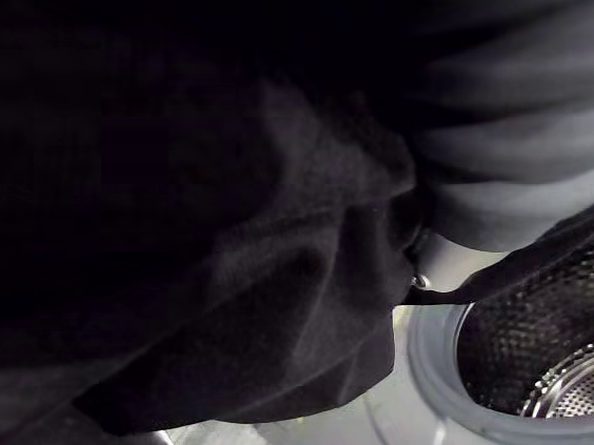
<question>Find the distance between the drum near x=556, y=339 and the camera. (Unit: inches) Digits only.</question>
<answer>21.5</answer>
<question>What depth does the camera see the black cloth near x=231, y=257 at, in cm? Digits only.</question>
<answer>6.5</answer>
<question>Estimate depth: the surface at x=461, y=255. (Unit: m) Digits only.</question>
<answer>0.079</answer>
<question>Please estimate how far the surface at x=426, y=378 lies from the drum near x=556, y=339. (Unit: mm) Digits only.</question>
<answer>388</answer>
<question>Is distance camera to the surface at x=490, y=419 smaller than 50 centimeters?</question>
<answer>Yep.</answer>
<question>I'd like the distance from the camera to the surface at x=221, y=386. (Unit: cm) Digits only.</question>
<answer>7.5</answer>
